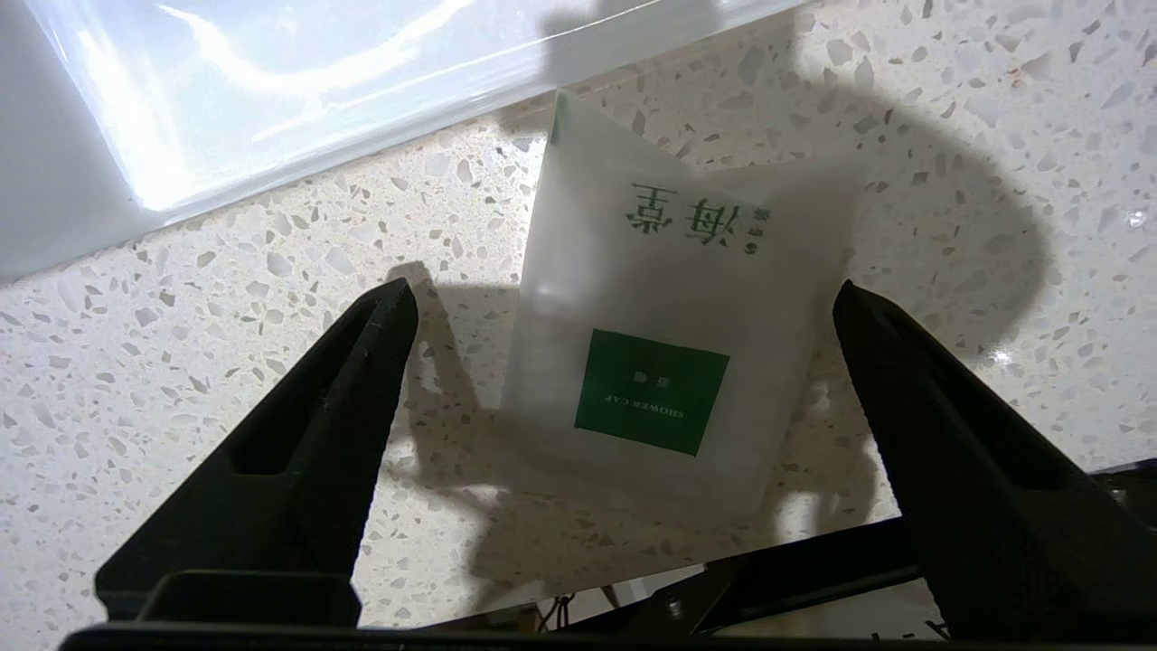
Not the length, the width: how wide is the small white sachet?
Around 6.8 cm across.
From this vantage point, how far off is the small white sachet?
I'd estimate 12.9 cm.
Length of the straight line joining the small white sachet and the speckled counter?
I get 11.9 cm.
